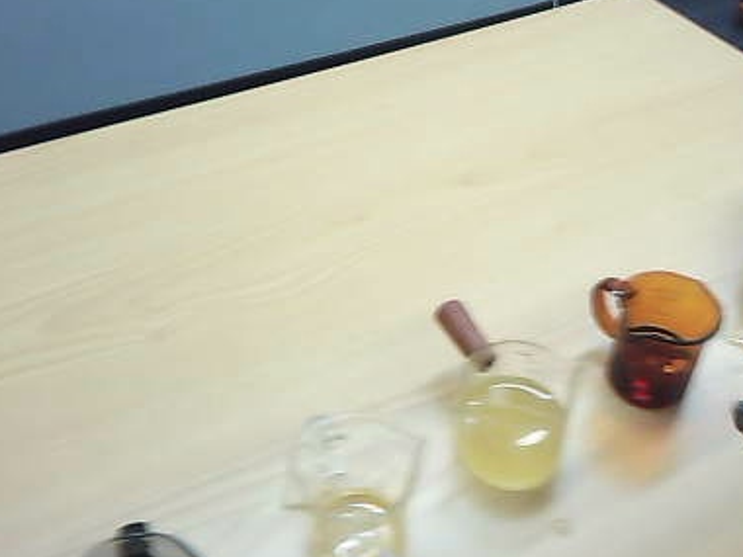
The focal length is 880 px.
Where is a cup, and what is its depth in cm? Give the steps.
Pixel: (657, 315)
Edge pixels: (650, 271), (670, 405)
Size in pixels = sqrt((670 - 650)**2 + (405 - 271)**2) = 135 px
Physical size ~ 7.9 cm
Depth = focal length * physical size / size in pixels = 880 * 7.9 / 135 = 51.5 cm
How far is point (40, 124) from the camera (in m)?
1.85
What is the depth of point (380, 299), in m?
0.58
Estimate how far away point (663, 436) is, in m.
0.51
